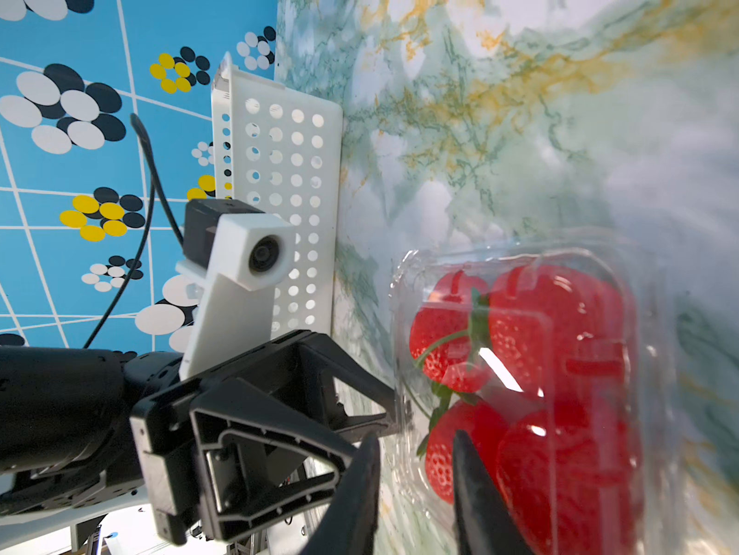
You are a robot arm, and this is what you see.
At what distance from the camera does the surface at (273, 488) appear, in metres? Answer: 0.154 m
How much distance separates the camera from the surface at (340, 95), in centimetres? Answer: 26.1 cm
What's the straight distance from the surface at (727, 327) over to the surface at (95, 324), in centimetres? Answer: 82.1 cm
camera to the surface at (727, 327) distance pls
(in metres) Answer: 0.066 m
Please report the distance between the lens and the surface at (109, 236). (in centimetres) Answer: 56.0 cm
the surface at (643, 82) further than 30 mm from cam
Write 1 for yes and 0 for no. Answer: 1
